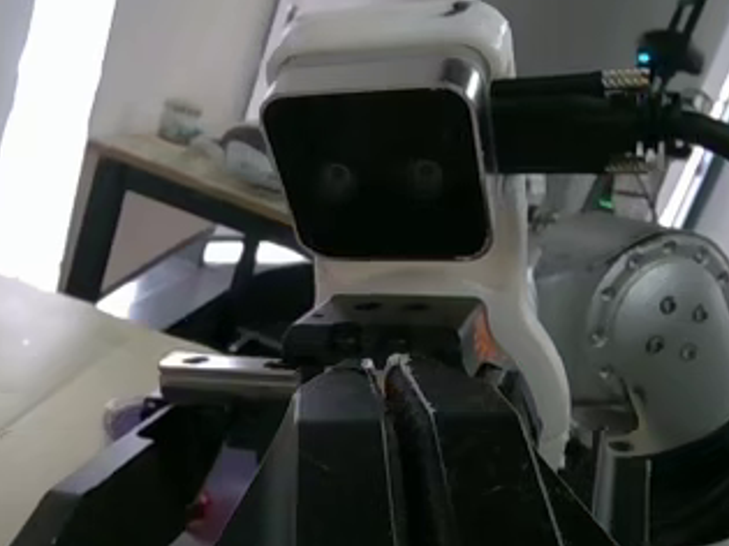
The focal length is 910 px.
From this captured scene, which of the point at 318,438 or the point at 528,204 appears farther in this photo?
the point at 528,204

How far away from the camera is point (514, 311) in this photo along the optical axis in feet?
0.637

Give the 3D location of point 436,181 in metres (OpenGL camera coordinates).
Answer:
(0.013, 0.017, -0.175)

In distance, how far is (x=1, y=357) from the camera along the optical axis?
2.086 feet

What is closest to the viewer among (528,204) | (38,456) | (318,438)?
(318,438)

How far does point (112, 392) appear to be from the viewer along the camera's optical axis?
2.129ft

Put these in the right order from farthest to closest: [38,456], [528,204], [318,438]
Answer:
[38,456], [528,204], [318,438]

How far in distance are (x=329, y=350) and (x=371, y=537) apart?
110 mm

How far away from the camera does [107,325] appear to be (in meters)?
0.755

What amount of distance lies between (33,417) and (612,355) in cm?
42.4

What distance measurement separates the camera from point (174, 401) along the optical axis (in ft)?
0.531

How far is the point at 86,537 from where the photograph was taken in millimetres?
136

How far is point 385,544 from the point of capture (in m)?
0.062

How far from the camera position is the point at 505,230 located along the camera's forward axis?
0.187 meters

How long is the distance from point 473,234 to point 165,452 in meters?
0.073

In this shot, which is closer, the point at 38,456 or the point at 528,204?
the point at 528,204

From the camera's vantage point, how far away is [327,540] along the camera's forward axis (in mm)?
62

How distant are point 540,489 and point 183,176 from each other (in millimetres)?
1379

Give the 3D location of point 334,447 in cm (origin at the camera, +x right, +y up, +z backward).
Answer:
(-0.2, -1.4, -7.1)

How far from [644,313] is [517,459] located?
208 mm

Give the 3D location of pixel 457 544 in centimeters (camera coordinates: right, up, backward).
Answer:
(0.6, -1.9, -6.3)
